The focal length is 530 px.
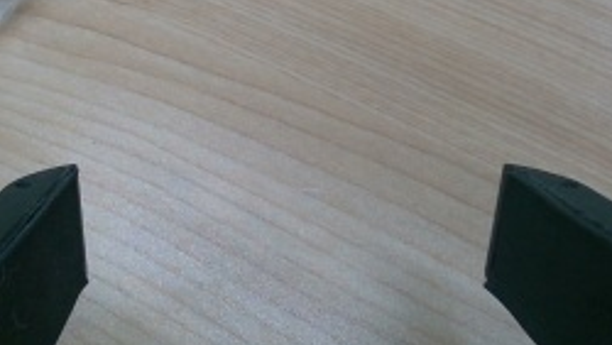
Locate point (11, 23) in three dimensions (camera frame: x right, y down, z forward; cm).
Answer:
(-9.4, -4.8, 15.7)

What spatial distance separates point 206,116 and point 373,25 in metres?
0.06

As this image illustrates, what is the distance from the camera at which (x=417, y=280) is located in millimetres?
129

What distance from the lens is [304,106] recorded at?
150 millimetres

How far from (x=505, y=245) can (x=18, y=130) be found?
0.410ft

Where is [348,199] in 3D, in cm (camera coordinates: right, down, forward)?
(1.0, 0.7, 13.8)

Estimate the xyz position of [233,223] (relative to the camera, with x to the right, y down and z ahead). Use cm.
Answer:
(-1.8, 1.3, 13.2)

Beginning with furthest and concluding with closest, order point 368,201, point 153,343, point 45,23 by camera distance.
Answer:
point 45,23 → point 368,201 → point 153,343

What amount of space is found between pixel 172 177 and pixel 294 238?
3.6 cm

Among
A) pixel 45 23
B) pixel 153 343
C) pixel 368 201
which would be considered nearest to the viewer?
pixel 153 343

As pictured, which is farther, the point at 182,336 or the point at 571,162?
the point at 571,162

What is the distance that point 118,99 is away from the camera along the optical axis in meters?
0.15

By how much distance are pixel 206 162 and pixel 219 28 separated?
4.7 centimetres

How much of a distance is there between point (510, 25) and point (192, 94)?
0.322 ft

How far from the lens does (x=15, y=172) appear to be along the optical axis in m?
0.13

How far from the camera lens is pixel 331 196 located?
0.452 ft

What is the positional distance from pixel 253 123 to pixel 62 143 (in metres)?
0.05

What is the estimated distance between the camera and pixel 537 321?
9.1 centimetres

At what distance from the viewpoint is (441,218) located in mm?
137

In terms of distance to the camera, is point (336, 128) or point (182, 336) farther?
point (336, 128)

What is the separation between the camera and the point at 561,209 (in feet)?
0.28

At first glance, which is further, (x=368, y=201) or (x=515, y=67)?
(x=515, y=67)

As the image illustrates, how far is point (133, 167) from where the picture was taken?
0.14m
